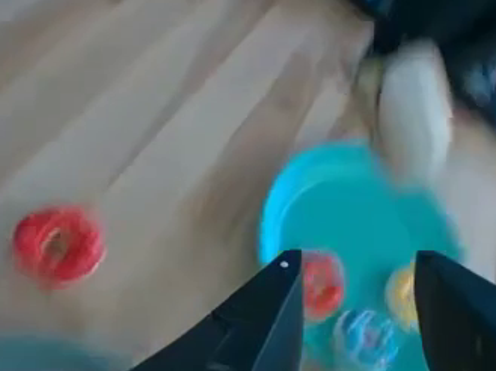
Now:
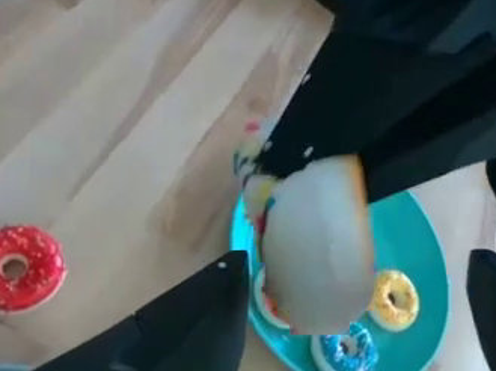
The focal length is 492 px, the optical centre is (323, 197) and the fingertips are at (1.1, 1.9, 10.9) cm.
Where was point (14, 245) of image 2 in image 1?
[60, 221]
